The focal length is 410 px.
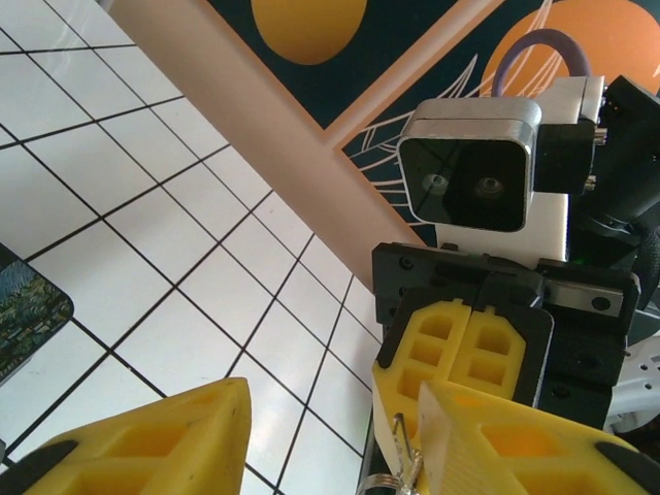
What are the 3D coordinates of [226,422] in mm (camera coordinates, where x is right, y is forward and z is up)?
(-19, 74, -32)

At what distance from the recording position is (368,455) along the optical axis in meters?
0.491

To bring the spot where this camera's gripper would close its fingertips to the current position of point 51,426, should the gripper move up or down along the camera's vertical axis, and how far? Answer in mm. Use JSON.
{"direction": "down", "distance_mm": 91}

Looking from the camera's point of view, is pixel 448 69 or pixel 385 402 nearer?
pixel 385 402

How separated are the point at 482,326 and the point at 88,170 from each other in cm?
43.4

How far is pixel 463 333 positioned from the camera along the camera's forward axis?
141 mm

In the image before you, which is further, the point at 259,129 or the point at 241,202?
the point at 259,129

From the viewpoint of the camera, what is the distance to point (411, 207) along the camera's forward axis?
0.524 ft

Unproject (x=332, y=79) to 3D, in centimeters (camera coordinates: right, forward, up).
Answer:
(0.7, 64.2, 26.8)

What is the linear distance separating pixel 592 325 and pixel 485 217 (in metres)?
0.066

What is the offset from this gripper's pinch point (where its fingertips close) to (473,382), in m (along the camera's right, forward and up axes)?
(0.045, 0.036, -0.008)

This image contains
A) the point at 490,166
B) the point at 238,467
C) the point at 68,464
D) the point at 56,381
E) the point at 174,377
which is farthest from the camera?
the point at 174,377

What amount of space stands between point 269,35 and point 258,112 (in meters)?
0.120

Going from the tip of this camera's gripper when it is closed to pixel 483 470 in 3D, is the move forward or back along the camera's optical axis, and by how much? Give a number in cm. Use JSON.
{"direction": "back", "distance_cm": 3.5}

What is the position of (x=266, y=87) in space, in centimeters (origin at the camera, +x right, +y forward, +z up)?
(-10.1, 66.8, 26.7)

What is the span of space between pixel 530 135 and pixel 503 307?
0.060 metres

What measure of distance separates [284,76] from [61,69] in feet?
1.014

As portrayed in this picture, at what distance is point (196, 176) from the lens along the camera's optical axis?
1.812ft

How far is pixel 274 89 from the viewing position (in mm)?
667

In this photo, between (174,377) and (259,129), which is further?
(259,129)

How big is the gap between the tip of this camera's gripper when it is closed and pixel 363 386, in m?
0.498

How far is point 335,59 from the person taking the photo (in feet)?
2.056

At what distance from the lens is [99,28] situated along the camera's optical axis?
574mm

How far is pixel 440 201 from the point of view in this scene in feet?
0.494

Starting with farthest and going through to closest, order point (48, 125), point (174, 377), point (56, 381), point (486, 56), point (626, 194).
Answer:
point (486, 56) → point (48, 125) → point (174, 377) → point (56, 381) → point (626, 194)

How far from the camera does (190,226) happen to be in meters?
0.493

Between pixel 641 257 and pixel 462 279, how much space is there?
13.4cm
